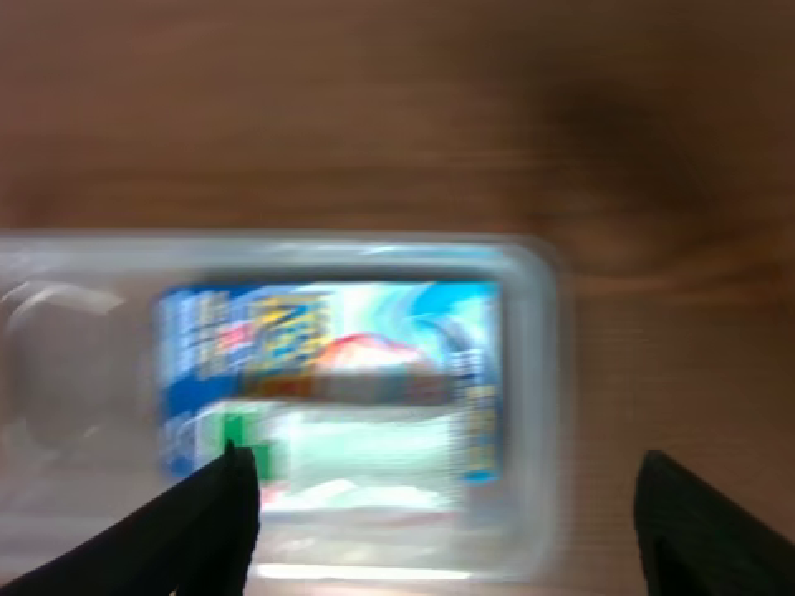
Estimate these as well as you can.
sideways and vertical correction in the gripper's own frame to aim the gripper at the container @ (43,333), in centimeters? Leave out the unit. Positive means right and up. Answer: -23.9, -8.0
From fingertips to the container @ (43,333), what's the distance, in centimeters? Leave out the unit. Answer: 32.5
